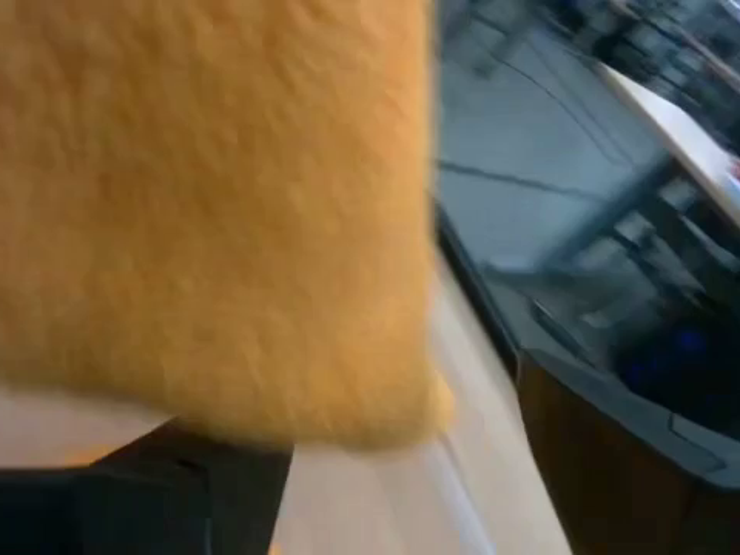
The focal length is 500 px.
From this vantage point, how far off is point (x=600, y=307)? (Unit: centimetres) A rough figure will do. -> 256 cm.
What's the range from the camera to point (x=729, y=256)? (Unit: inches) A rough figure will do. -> 83 in.
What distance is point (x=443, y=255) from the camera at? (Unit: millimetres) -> 531 mm.
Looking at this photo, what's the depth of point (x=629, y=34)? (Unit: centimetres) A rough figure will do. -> 413 cm.
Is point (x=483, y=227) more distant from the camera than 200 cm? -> Yes.
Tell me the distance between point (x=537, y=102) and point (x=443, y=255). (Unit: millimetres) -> 3838 mm.
